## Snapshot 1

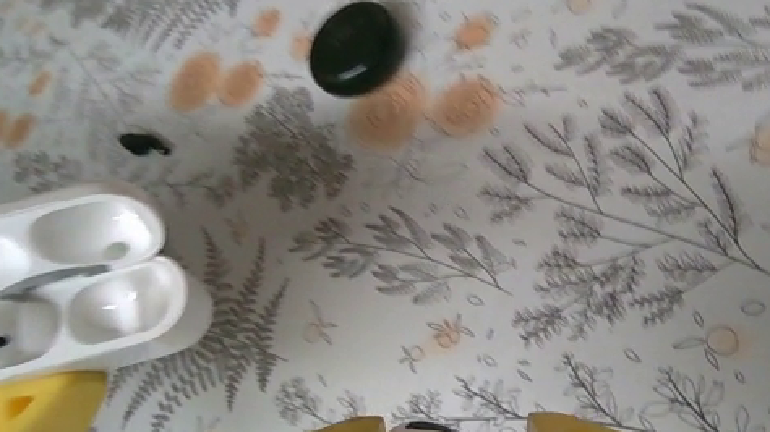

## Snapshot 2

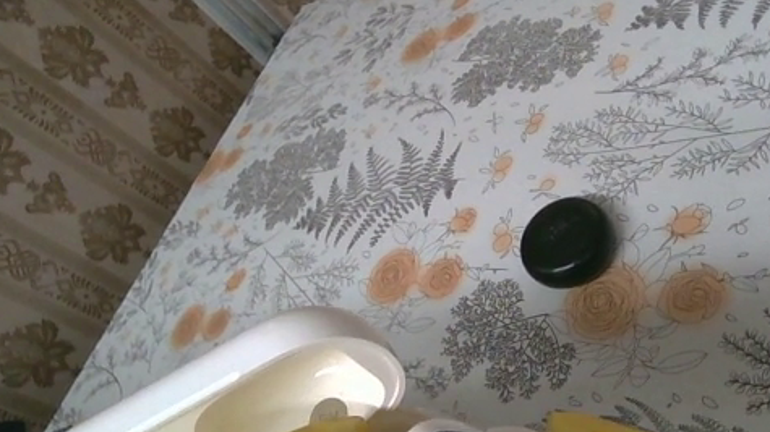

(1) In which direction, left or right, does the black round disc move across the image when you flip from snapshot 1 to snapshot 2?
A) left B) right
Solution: B) right
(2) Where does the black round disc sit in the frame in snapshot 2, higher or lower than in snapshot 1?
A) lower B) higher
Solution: A) lower
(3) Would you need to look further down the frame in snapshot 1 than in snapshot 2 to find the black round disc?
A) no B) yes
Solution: A) no
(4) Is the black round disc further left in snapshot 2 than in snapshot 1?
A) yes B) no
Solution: B) no
